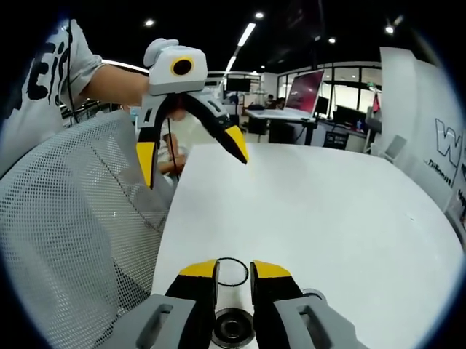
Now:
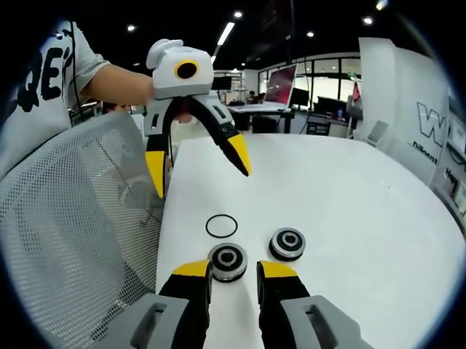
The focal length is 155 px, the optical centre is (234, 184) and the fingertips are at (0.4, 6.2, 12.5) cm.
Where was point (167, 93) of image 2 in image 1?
[162, 89]
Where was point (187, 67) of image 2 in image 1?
[182, 64]
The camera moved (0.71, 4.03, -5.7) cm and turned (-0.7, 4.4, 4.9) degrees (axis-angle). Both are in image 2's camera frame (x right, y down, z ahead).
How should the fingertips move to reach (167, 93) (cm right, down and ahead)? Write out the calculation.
In image 1: (162, 89)
Lens distortion: large, but it has little effect on this depth
With the camera's turn undone = (162, 89) rotated by (0.7, -4.4, -4.9) degrees = (138, 90)
Parallax in x = 138 - 167 = -29 px
Pixels from centre = 138 - 234 = -96 px
Depth = (focal length · move right - pixels from centre · move ahead) / parallax = (155 · 0.71 - (-96) · (-5.7)) / (-29) = (110.05 - 547.2) / (-29) = -437.15 / (-29) = 15.1 cm
Right of the camera ≈ -8.2 cm
Down from the camera ≈ -11.1 cm
From the fingertips = (right, down, depth) - fingertips = (-8.2, -11.1, 15.1) - (0.4, 6.2, 12.5) = (-8.6, -17.3, 2.6) cm
Between the fingers? no
